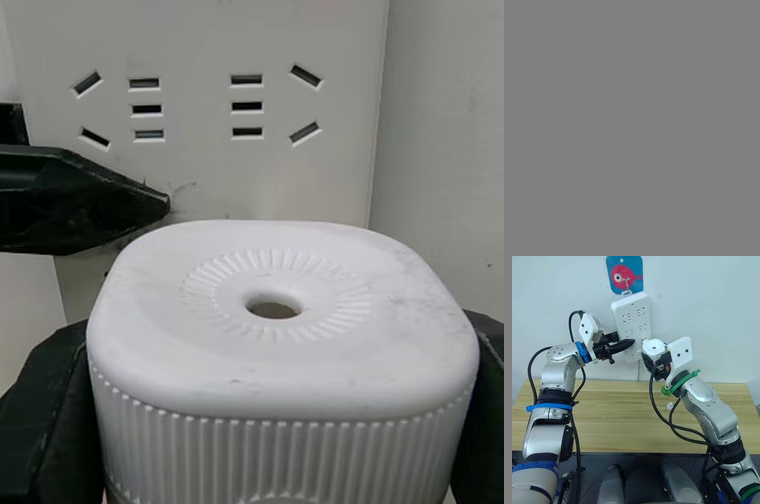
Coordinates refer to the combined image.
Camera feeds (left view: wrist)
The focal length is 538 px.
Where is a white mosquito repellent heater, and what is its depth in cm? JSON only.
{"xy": [281, 354], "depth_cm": 6.9}
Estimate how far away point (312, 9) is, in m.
0.11
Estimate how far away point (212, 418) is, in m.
0.06
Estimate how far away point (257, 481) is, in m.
0.07
